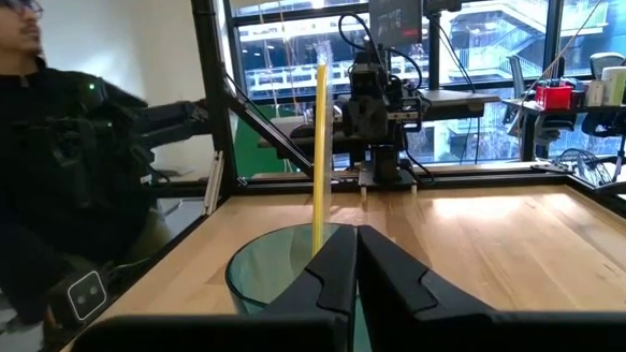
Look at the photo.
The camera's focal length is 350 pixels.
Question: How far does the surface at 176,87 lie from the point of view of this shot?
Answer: 3.72 m

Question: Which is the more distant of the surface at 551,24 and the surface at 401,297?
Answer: the surface at 551,24

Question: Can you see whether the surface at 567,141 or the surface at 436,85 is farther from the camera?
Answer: the surface at 567,141

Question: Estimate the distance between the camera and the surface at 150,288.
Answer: 0.47 m

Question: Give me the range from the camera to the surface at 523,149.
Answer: 2.60 m

